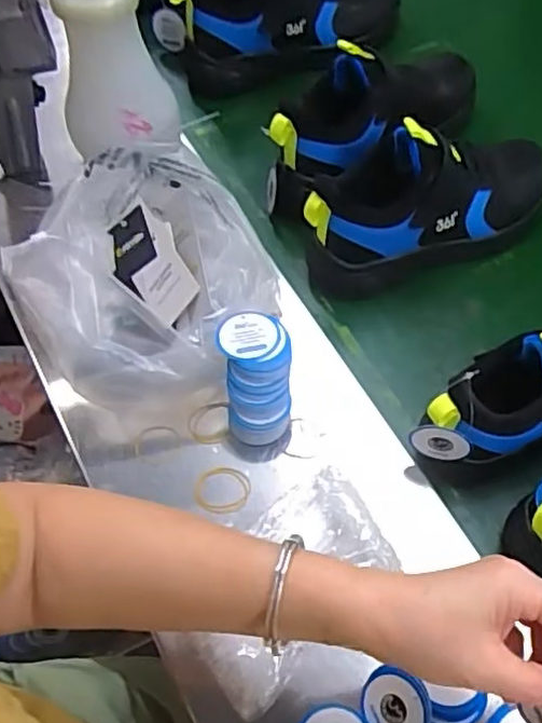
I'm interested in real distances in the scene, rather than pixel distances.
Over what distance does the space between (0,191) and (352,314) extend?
38.5cm

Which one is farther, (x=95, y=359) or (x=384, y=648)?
(x=95, y=359)

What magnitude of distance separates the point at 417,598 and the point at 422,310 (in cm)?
39.3

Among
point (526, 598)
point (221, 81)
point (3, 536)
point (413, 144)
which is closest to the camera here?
point (526, 598)

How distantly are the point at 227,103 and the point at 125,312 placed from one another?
434 millimetres

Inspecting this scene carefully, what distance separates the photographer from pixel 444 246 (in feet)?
2.25

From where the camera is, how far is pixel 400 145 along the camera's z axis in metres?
0.65

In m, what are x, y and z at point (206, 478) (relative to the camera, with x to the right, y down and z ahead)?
(-0.051, 0.095, 0.546)

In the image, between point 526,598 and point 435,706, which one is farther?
point 435,706

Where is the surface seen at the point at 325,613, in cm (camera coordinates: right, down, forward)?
(2.8, 12.7, 33.0)

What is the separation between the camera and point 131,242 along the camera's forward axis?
24.47 inches

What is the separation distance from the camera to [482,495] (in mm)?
551

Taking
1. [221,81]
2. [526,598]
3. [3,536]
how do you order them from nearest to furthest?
1. [526,598]
2. [3,536]
3. [221,81]

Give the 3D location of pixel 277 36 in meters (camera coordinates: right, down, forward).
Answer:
(0.011, -0.366, 0.841)

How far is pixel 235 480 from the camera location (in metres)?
0.54

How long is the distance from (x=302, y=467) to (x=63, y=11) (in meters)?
0.43

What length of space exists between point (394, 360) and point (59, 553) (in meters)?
0.37

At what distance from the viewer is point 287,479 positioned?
54.1 centimetres

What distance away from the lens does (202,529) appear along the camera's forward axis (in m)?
0.38

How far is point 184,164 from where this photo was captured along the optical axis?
601 mm

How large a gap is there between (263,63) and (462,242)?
0.34 meters

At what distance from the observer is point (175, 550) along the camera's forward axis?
1.205 ft
